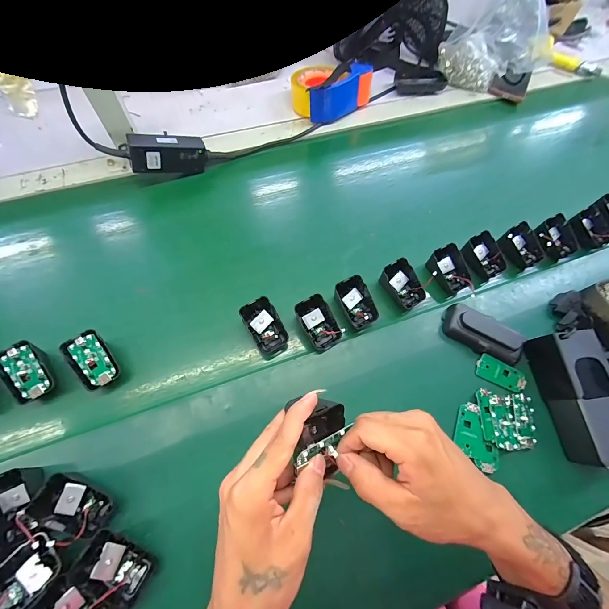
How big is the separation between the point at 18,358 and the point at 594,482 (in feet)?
2.344

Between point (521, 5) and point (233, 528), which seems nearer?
point (233, 528)

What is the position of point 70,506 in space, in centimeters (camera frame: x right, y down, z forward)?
(-24.1, 20.8, 31.3)

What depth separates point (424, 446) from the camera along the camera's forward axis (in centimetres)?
20.9

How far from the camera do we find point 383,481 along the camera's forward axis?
21.9 cm

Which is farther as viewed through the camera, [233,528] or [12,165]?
[12,165]

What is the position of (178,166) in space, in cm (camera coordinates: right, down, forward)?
(-21.2, -23.3, 51.5)

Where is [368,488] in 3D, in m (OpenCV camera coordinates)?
(0.046, 0.132, 0.219)

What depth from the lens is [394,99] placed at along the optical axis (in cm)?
65.7

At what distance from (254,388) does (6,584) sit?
0.921 feet

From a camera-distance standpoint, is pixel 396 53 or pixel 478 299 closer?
pixel 478 299

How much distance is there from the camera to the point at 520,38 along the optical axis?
1.946 feet

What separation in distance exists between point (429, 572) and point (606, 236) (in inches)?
23.07

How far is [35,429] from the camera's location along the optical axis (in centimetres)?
36.4

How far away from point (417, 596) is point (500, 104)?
90.9cm

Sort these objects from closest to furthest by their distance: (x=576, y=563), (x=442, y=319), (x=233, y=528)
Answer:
(x=233, y=528) < (x=576, y=563) < (x=442, y=319)

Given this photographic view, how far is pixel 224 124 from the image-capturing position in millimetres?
634

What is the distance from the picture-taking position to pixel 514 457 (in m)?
0.376

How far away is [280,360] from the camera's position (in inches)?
16.18

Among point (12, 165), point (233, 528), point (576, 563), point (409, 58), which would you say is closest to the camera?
point (233, 528)

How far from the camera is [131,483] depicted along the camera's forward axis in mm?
336

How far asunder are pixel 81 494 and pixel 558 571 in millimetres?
427

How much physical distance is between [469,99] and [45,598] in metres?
1.024
